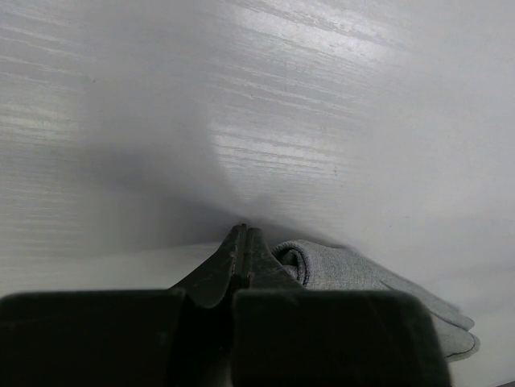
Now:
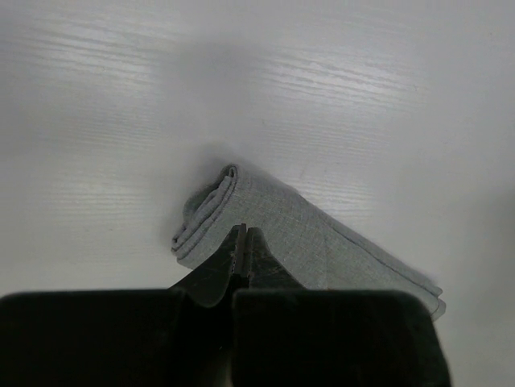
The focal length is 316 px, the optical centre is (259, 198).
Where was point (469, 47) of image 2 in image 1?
out of view
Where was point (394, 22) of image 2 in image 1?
out of view
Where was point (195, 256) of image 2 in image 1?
hidden
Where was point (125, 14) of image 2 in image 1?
out of view
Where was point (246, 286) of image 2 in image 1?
on the gripper
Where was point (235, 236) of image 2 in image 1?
on the gripper
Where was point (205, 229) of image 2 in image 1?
hidden
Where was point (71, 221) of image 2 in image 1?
hidden
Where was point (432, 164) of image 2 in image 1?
[499, 215]
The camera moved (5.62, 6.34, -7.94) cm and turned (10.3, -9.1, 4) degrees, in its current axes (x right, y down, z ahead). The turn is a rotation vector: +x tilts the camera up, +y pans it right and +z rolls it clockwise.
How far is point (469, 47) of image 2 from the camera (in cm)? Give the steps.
In image 1: out of view, so can't triangulate
Depth by eye ≈ 23.3 cm
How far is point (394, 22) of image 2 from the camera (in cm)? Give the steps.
In image 1: out of view, so can't triangulate
Depth by eye ≈ 21.5 cm
